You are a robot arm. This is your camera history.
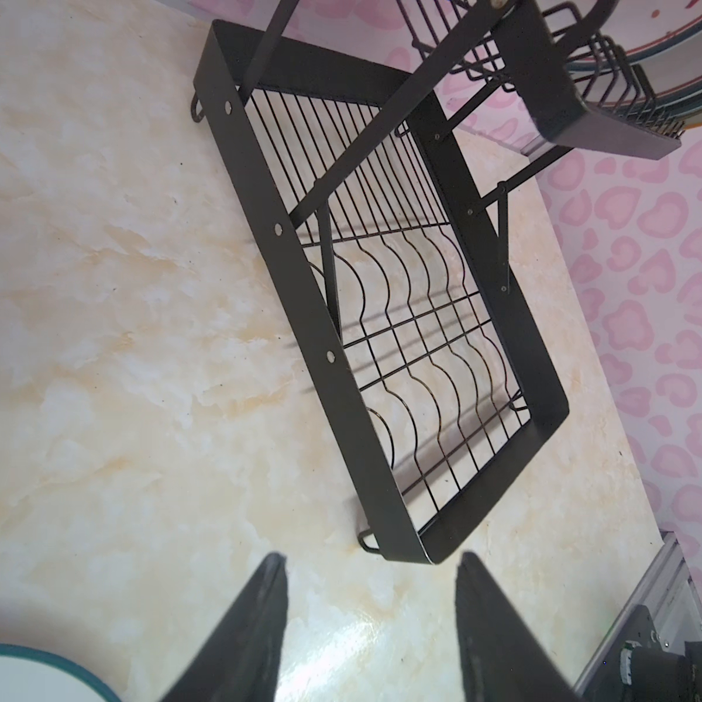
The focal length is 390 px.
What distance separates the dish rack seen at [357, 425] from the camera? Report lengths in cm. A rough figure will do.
28cm.

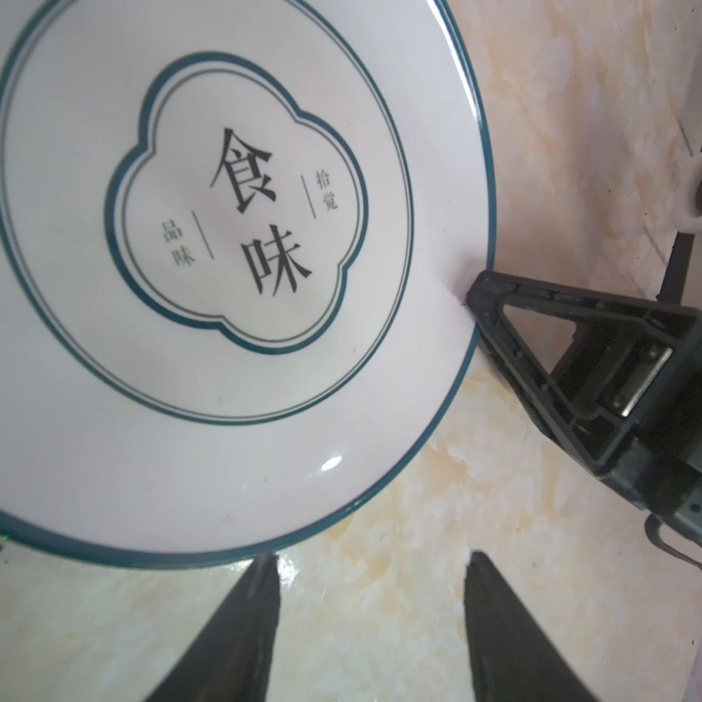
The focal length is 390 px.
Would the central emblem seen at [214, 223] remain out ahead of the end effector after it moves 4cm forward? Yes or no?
Yes.

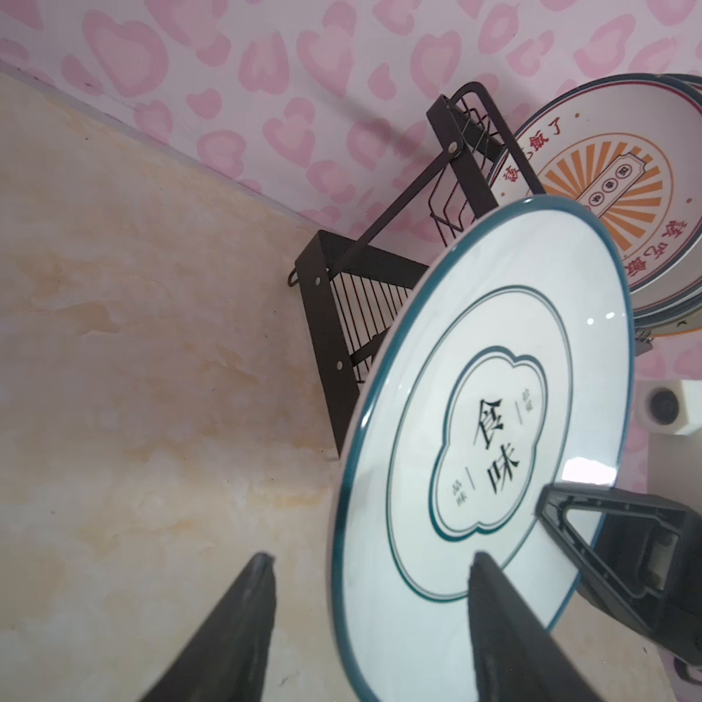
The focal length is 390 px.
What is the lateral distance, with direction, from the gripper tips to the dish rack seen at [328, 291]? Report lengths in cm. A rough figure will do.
Left: 4cm.

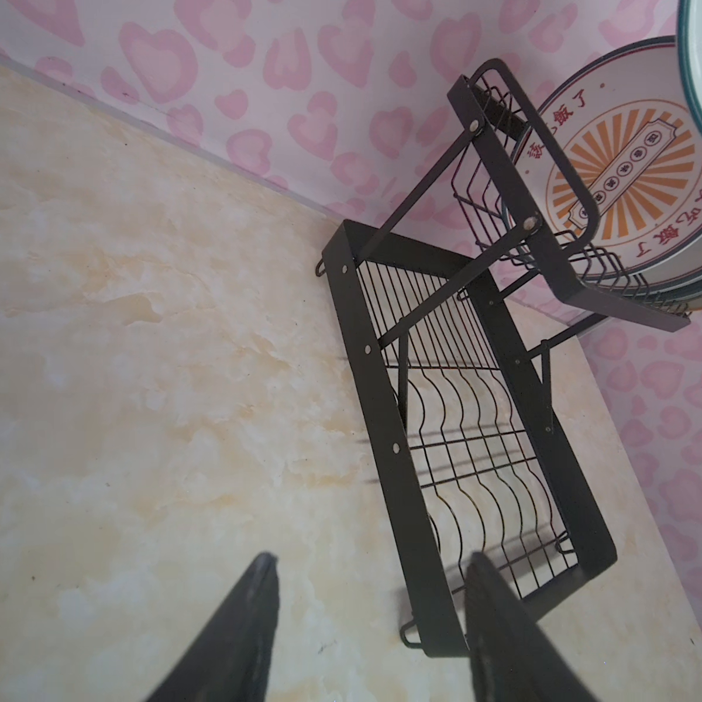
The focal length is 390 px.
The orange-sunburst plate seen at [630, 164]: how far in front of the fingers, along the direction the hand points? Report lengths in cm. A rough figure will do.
28cm.

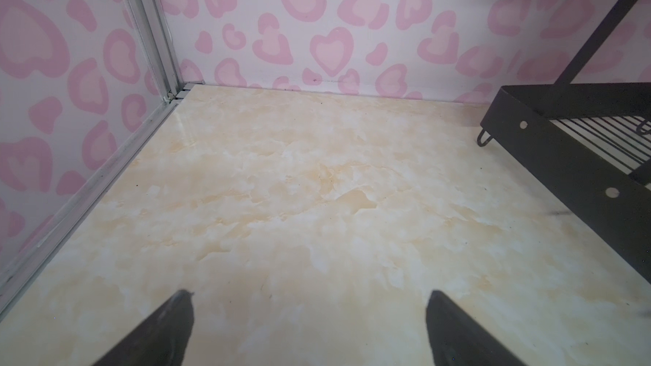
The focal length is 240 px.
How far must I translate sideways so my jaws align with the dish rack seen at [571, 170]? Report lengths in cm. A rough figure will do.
Right: 25cm.

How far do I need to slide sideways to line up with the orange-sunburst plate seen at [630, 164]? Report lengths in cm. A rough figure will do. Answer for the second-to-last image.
Right: 21cm.

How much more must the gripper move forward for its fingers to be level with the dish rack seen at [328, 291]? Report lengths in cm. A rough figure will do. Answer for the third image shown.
33cm.

